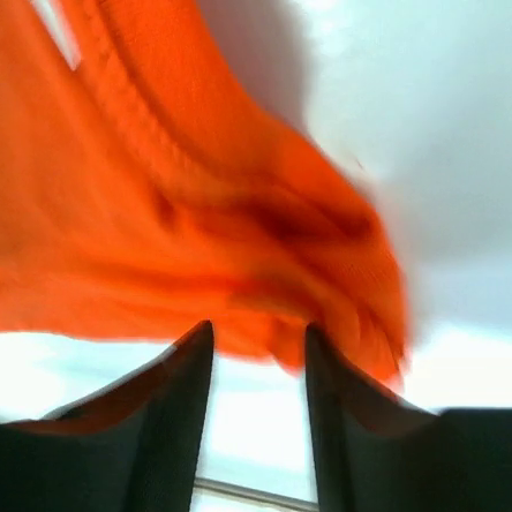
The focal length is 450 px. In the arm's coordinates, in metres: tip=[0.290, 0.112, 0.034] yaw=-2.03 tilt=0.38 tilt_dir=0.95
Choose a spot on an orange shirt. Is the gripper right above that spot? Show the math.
Orange shirt: pixel (118, 196)
Where the gripper would land: (272, 303)
Gap right in the image ≈ -0.054 m
Gap up in the image ≈ 0.031 m
Image right, in the arm's axes = (cos(yaw), sin(yaw)) = (cos(-2.03), sin(-2.03)) = (-0.443, -0.896)
Image up, in the arm's axes = (-sin(yaw), cos(yaw)) = (0.896, -0.443)
Move = gap right × image right + gap up × image up = -0.054 × (-0.443, -0.896) + 0.031 × (0.896, -0.443) = (0.052, 0.035) m
New position = tip + move = (0.290, 0.112) + (0.052, 0.035) = (0.342, 0.147) m
Distance to move = √(0.052² + 0.035²) = 0.063 m
Lined up (within 0.02 m)? 0.063 ≥ 0.02, so no
